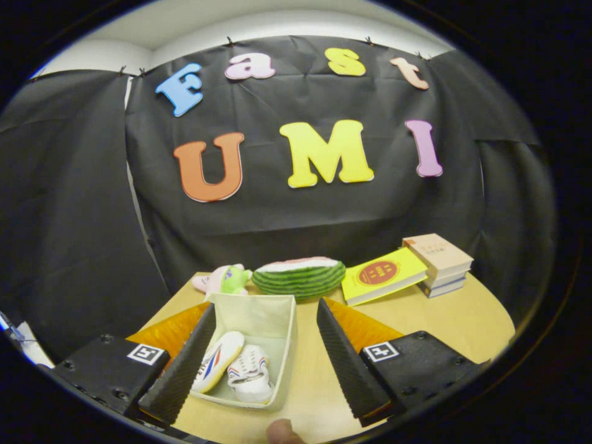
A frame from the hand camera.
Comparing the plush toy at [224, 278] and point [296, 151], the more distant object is point [296, 151].
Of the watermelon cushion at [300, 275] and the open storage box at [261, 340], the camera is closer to the open storage box.
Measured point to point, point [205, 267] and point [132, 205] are 528 millimeters apart.
